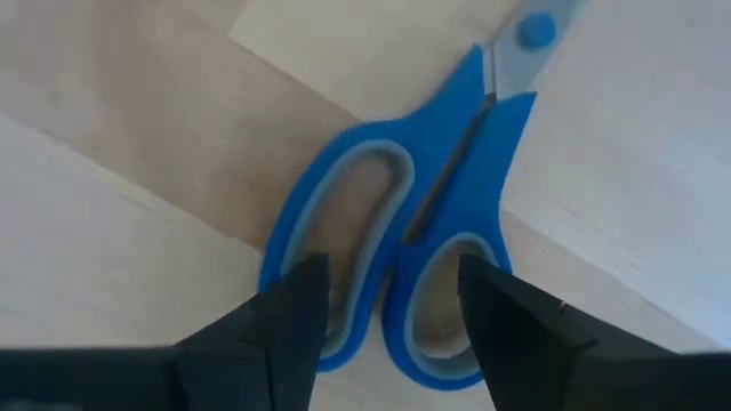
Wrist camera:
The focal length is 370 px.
From the viewpoint of this photo, the point at [157, 54] is 9.6cm away.
The image puts the point at [585, 117] at a depth of 11.1cm.
The 3D distance between the point at [256, 46] and the point at [585, 117] comes to 9.8cm.
In camera coordinates, the point at [225, 94] has a depth of 9.8cm.
The point at [348, 206] sits 10.5cm from the camera.
